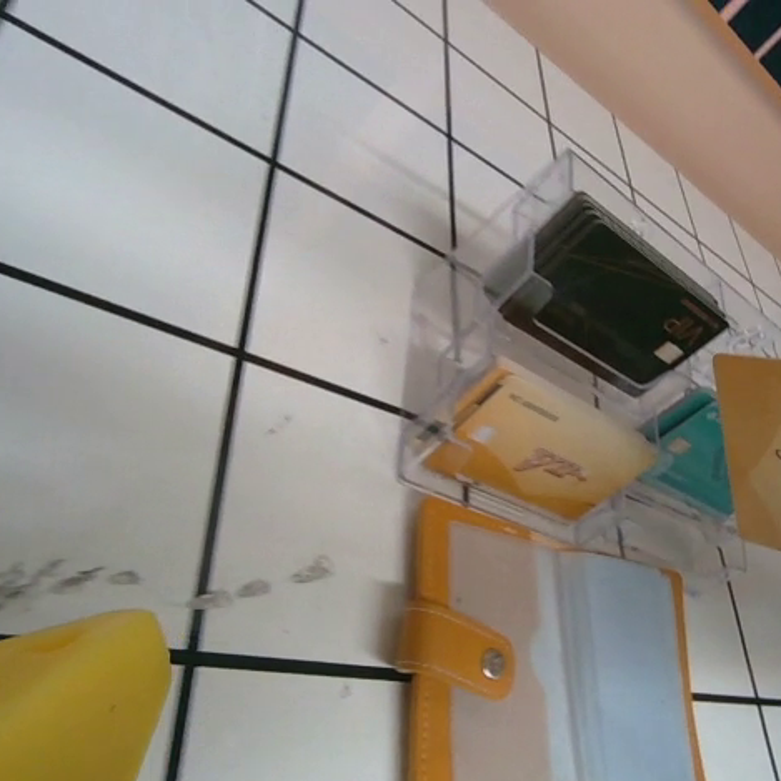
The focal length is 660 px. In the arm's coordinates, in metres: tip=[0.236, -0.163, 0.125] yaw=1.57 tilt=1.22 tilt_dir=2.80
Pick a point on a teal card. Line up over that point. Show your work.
Teal card: pixel (693, 475)
Going straight down, the gripper lands at: (176, 740)
Error right in the image: about 0.199 m
Error up in the image: about 0.132 m
Image right, in the arm's axes = (cos(yaw), sin(yaw)) = (cos(1.57), sin(1.57)) = (0.001, 1.000)
Image up, in the arm's axes = (-sin(yaw), cos(yaw)) = (-1.000, 0.001)
Move = error right * image right + error up * image up = 0.199 * (0.001, 1.000) + 0.132 * (-1.000, 0.001) = (-0.132, 0.199) m
Target = tip + move = (0.236, -0.163) + (-0.132, 0.199) = (0.104, 0.036) m
Distance to move = sqrt((-0.132)^2 + 0.199^2) = 0.239 m
Lined up to begin with (within 0.02 m)? 0.239 >= 0.02, so no
